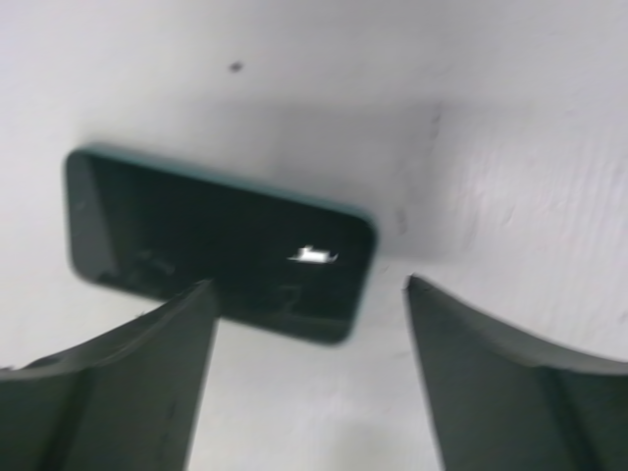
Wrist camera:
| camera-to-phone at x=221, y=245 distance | 180 millimetres. |
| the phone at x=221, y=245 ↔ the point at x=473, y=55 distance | 131 millimetres. |
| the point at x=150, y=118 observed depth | 169 millimetres. |
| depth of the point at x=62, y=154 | 182 millimetres. |
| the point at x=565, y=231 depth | 157 millimetres. |
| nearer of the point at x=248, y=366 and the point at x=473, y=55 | The point at x=473, y=55. |
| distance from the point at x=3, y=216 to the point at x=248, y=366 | 151 millimetres. |
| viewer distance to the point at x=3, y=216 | 198 millimetres. |
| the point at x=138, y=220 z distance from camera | 181 millimetres. |
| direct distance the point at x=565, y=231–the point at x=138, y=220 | 189 millimetres. |
